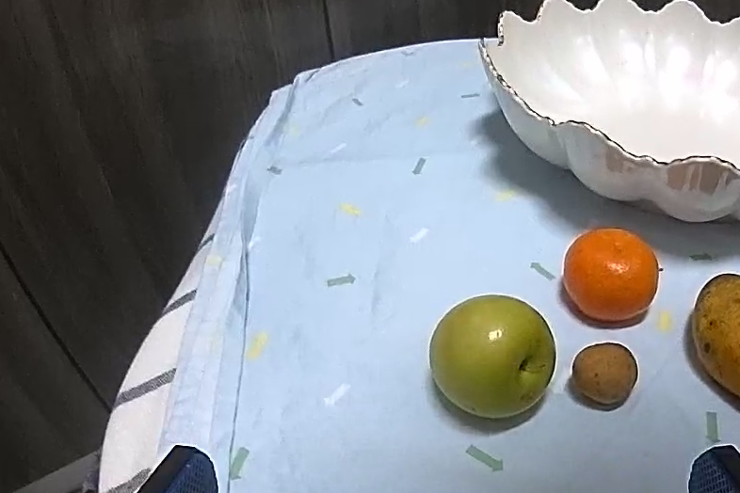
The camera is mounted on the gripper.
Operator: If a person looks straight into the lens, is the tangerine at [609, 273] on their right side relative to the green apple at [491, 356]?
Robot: no
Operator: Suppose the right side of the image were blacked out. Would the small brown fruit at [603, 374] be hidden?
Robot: yes
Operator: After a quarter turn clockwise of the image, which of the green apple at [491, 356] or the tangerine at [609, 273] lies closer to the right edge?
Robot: the tangerine
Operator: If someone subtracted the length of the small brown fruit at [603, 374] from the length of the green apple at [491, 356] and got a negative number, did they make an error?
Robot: yes
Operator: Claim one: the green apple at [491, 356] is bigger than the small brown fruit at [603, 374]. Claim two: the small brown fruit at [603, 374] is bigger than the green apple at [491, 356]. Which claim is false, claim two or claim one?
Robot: claim two
